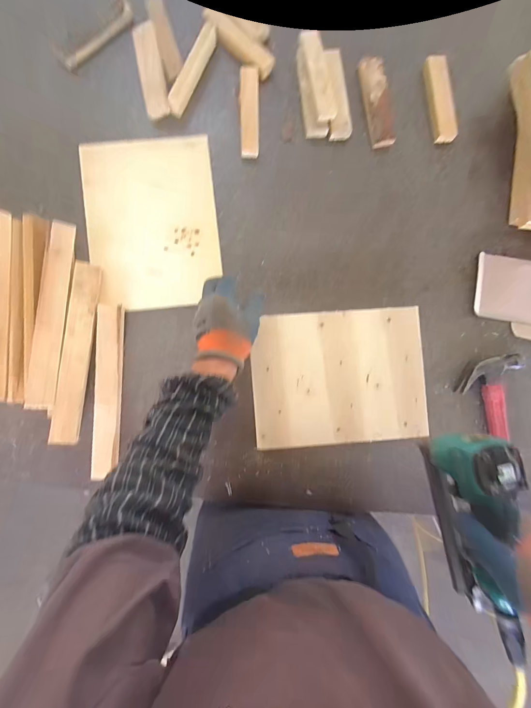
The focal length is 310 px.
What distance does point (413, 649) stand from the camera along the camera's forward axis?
0.27 meters

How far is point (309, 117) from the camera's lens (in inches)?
22.84

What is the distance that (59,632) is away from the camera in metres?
0.23

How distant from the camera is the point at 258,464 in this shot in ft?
1.86

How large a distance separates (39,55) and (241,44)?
1.176 ft

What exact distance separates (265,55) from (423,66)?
0.30 metres

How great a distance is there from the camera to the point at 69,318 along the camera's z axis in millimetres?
521

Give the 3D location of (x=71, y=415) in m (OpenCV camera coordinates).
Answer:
(-0.323, 0.102, 0.523)

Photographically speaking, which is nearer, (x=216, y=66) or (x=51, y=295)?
(x=51, y=295)

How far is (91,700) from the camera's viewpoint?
0.19 meters

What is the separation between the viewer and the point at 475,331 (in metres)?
0.59

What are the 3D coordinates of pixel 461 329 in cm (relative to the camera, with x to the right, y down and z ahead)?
(36.7, -4.6, 59.0)

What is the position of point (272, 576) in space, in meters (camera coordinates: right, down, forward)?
(0.009, 0.272, 0.386)

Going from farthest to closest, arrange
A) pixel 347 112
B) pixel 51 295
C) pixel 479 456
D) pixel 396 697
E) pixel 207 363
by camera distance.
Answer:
1. pixel 347 112
2. pixel 51 295
3. pixel 207 363
4. pixel 479 456
5. pixel 396 697

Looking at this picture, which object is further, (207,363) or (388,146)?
(388,146)

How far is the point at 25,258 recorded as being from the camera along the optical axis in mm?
519

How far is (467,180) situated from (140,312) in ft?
2.18

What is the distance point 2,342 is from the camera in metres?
0.50

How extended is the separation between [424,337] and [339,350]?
0.17 m

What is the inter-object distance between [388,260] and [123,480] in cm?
55.0

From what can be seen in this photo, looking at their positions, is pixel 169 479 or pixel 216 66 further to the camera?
pixel 216 66

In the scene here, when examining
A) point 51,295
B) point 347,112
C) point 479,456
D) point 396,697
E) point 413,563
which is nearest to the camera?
point 396,697

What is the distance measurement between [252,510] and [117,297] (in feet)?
1.46
